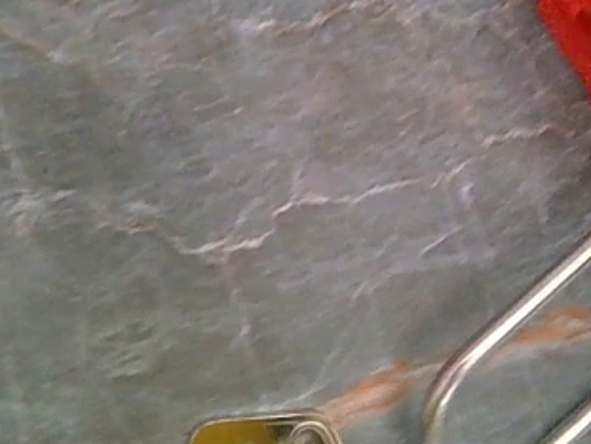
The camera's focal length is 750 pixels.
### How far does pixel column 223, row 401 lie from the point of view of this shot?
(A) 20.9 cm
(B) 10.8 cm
B

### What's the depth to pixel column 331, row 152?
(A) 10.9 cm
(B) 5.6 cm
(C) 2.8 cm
A

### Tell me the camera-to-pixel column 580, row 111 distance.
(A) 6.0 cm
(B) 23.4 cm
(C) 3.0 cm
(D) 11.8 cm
D

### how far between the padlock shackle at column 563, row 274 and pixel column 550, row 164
1.8 cm.

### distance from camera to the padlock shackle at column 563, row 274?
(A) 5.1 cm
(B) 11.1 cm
B

